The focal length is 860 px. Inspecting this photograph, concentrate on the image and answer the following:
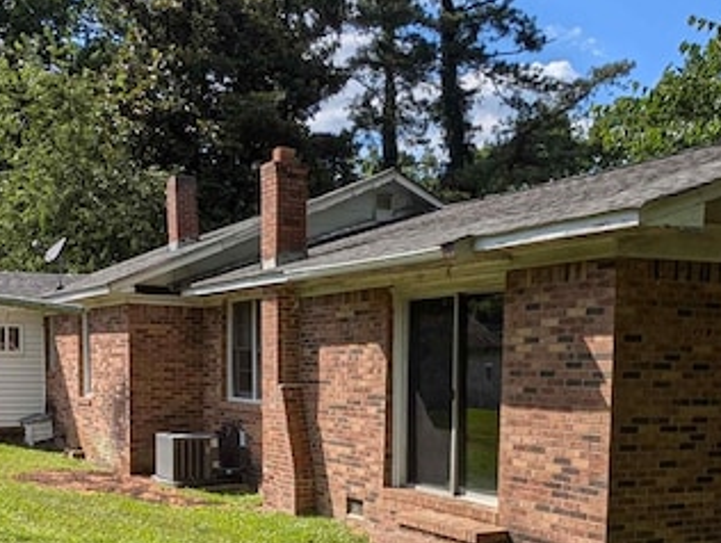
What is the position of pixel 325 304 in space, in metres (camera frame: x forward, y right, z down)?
(10.30, -0.43, 0.40)

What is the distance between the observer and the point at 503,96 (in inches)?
1176

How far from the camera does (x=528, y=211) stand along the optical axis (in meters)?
7.93

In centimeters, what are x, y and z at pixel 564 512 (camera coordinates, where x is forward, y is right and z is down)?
(655, 155, 184)

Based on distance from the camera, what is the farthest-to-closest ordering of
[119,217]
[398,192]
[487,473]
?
[119,217] > [398,192] > [487,473]

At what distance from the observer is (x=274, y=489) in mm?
10604

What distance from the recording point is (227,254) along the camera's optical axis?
13.6 m

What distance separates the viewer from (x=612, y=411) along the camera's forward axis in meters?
6.19

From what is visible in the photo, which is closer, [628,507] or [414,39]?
[628,507]

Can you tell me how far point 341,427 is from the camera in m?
9.89

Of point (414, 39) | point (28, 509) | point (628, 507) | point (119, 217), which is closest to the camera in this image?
point (628, 507)

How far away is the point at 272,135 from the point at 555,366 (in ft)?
67.9

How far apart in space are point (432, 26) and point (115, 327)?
62.8 ft

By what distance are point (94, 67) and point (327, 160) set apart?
1072cm

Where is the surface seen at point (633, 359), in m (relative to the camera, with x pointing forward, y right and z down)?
(6.26, 1.96, 0.64)

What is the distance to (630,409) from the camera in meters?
6.24

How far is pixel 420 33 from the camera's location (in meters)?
30.0

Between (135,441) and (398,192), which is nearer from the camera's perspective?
(135,441)

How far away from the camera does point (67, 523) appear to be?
8.84 meters

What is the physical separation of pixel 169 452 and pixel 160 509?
2.10 m

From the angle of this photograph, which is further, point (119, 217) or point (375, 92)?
point (375, 92)

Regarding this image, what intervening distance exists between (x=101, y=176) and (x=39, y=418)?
30.4 ft

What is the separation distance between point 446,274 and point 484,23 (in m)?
23.2
